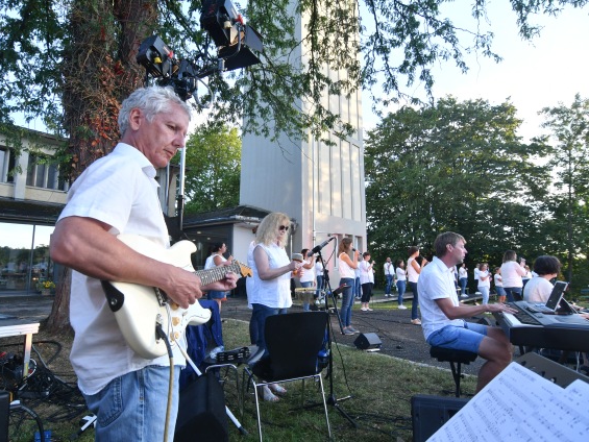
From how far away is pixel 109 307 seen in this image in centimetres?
126

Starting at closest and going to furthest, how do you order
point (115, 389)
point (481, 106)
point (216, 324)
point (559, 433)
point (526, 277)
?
point (559, 433), point (115, 389), point (216, 324), point (526, 277), point (481, 106)

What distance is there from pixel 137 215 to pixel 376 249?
98.7 feet

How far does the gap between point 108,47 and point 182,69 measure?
6.44 feet

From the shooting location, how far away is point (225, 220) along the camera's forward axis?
16.9 metres

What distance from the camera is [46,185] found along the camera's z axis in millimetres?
19368

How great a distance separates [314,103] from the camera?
844 cm

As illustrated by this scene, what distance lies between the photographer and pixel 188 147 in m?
31.9

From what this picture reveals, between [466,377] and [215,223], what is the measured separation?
44.8 ft

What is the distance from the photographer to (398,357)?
6.49 m

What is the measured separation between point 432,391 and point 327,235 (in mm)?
15599

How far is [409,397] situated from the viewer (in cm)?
440

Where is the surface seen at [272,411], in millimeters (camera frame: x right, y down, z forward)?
(-229, 1978, 4000)

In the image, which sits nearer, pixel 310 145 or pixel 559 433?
pixel 559 433

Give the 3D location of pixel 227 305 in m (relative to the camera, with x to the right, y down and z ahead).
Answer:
(-2.41, 3.06, 13.83)

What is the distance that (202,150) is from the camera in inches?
1289

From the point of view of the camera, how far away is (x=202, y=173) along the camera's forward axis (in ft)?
109

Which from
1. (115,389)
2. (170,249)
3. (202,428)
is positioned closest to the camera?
(115,389)

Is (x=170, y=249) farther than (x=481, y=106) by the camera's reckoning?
No

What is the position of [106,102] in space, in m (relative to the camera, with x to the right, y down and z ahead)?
(-2.73, -1.72, 5.55)

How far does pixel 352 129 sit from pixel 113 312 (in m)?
8.01

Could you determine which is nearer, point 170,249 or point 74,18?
point 170,249

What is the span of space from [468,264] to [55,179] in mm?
27847
